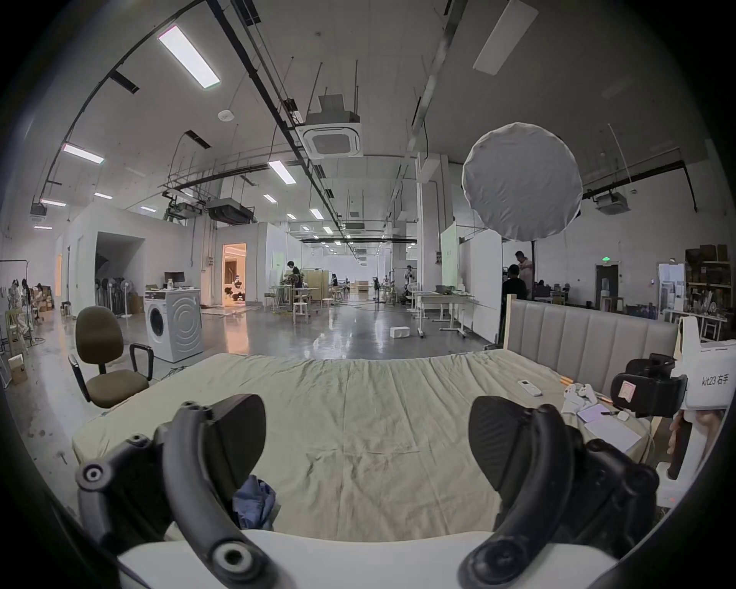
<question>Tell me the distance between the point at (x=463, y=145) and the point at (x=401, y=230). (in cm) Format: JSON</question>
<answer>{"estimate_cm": 386.5}</answer>
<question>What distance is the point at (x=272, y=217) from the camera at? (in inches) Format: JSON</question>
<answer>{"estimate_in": 300.2}</answer>
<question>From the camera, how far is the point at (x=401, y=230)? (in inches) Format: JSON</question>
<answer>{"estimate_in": 317.8}</answer>
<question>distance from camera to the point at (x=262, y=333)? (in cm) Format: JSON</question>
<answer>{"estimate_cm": 381.8}</answer>
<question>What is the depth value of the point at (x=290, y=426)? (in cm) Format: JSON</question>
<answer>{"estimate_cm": 59.2}</answer>
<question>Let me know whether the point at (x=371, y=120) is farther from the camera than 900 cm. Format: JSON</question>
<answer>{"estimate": false}</answer>
